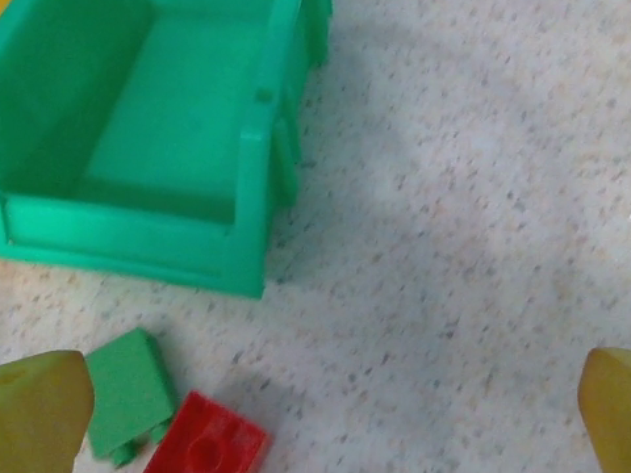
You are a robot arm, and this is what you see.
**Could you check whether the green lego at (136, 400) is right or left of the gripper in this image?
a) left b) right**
a) left

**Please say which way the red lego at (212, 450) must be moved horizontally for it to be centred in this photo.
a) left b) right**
b) right

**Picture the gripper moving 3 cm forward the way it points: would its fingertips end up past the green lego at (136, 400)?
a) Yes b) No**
b) No

